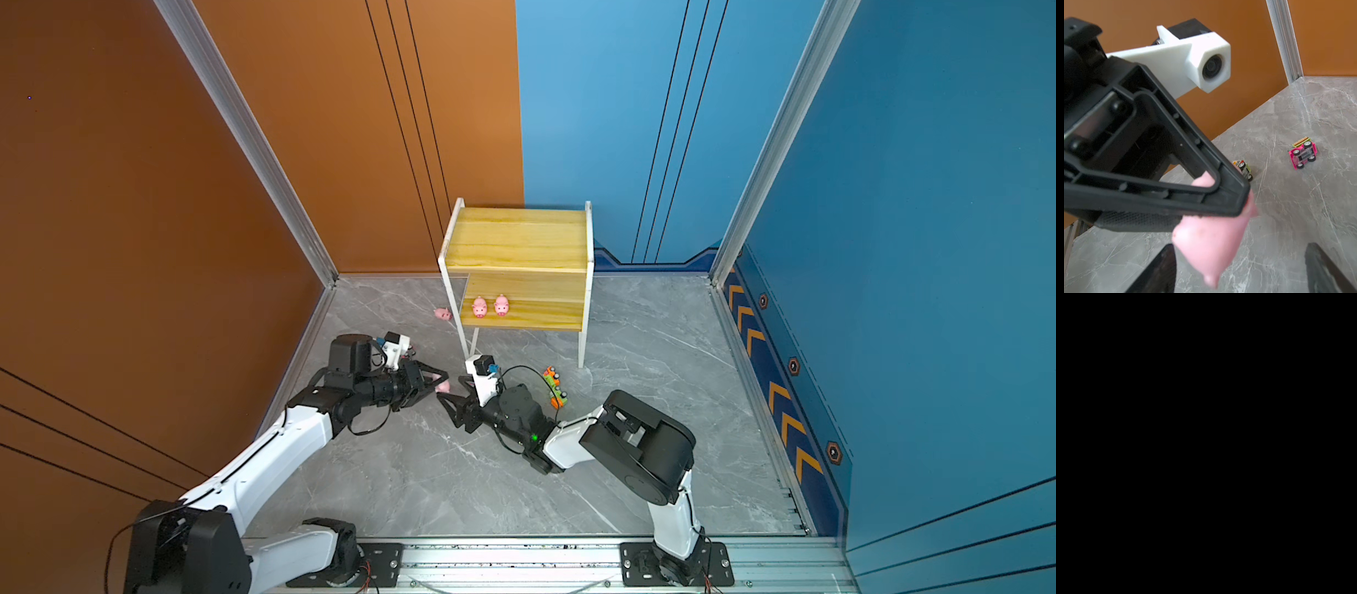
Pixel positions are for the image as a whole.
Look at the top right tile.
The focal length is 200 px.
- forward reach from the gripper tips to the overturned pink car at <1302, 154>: 21.6 cm
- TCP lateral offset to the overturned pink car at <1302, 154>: 10.3 cm to the right
